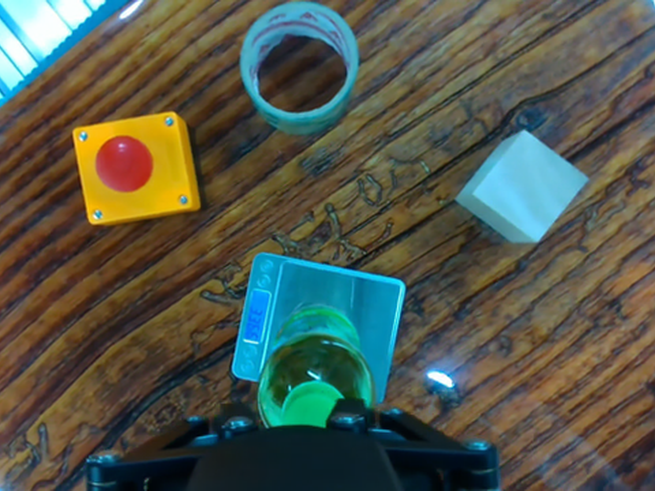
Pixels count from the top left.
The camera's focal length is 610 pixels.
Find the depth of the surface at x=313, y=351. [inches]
13.4 in

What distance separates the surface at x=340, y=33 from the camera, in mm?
457 mm

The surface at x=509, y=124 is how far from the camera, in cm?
51.2 cm

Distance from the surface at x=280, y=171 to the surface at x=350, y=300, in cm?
12.1 cm

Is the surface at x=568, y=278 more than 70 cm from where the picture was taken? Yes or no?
no

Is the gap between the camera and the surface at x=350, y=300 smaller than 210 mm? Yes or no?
no

